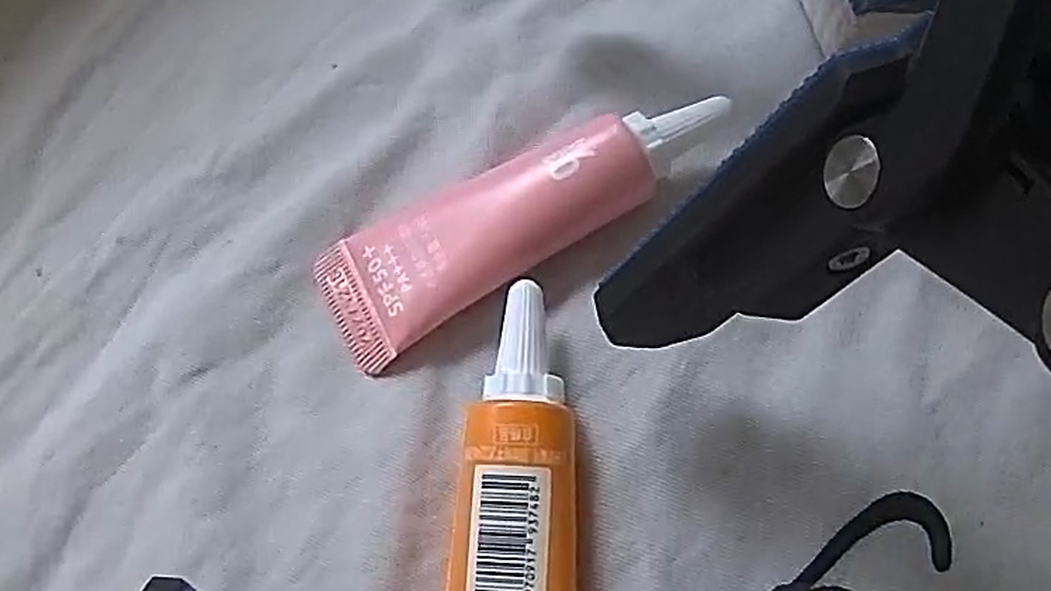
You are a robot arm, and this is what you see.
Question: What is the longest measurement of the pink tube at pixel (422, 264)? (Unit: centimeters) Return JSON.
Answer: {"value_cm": 5.7}

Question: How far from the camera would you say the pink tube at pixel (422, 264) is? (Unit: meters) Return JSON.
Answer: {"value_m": 0.137}

